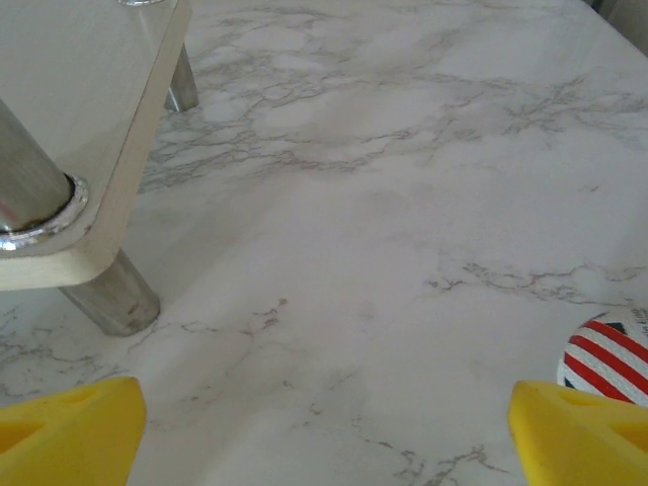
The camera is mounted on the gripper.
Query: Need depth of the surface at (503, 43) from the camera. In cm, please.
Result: Looks like 30.5 cm.
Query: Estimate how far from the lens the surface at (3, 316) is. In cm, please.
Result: Roughly 17.1 cm from the viewpoint.
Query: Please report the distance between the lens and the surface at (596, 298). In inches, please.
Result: That's 6.7 in.
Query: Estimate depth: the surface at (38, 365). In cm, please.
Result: Somewhere near 15.7 cm.
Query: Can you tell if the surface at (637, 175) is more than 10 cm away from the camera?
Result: yes
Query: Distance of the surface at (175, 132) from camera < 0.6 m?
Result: yes
